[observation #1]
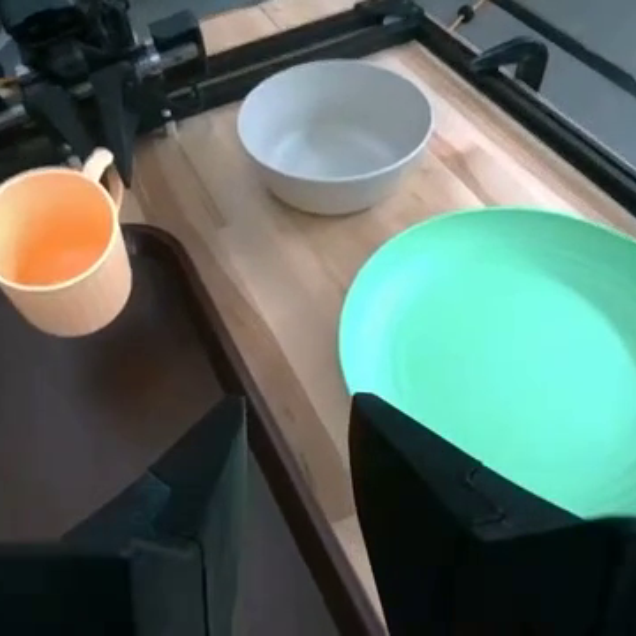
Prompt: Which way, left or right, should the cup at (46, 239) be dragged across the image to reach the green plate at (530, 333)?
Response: right

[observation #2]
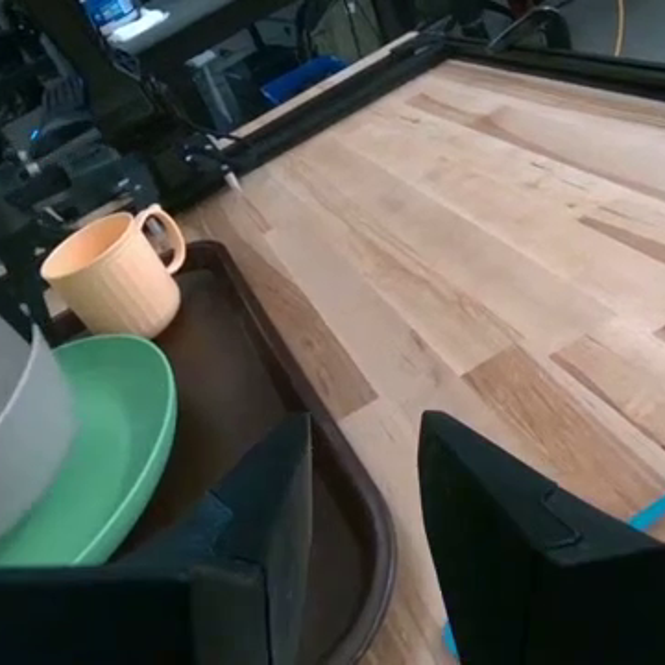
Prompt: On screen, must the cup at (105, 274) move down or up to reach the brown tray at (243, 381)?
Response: down

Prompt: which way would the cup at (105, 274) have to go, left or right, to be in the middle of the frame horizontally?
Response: right

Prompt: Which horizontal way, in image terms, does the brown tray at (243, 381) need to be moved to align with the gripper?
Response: right

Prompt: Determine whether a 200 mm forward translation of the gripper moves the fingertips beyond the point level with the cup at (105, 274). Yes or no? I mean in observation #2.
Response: no

